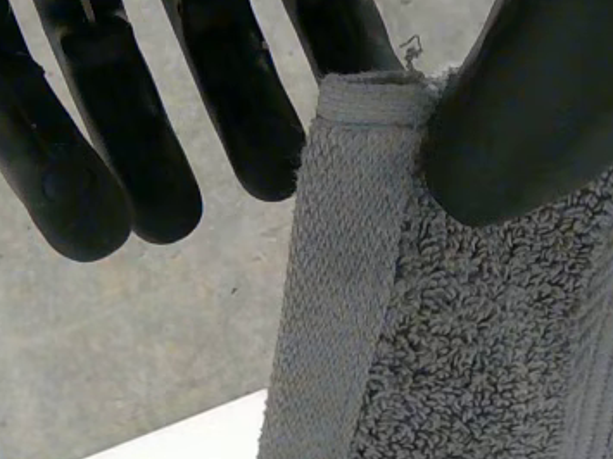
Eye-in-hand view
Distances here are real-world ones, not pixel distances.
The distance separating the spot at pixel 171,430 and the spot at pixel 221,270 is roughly 15.7 centimeters.
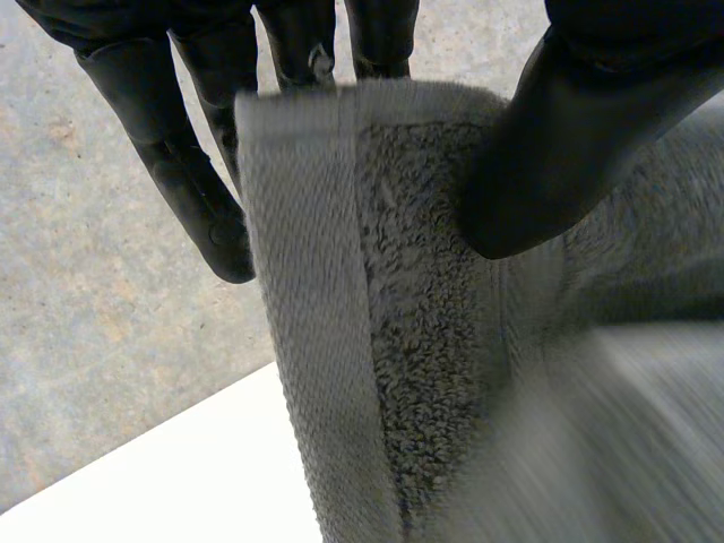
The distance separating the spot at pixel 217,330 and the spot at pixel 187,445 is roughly 16.6 centimeters.
